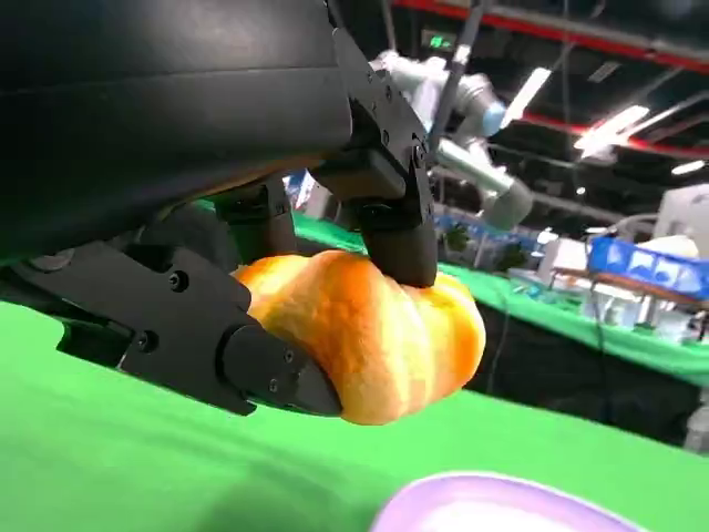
Q: The plate at (487,510) — depth?
A: 0.23m
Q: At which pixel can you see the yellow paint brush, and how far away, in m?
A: I don't see any yellow paint brush in this image.
